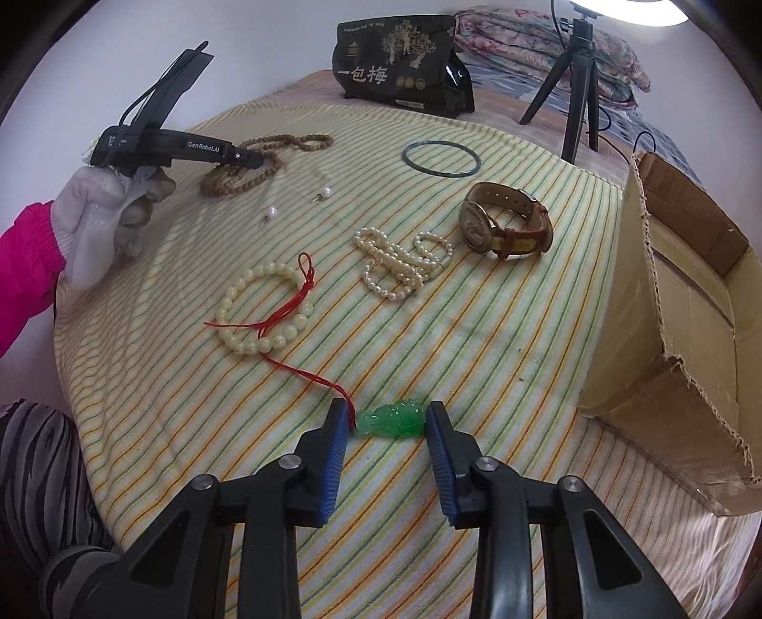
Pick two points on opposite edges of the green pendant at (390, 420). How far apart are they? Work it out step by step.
Real size ≈ 1.4 cm
Edges: (389, 404), (391, 437)
Size in the image = √((391 − 389)² + (437 − 404)²) = 33 px
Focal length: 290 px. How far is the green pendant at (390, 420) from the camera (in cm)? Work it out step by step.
Depth = focal length × real size ÷ size in the image = 290 × 1.4 ÷ 33 = 12.3 cm
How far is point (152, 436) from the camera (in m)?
0.116
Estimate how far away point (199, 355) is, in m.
0.139
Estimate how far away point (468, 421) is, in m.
0.115
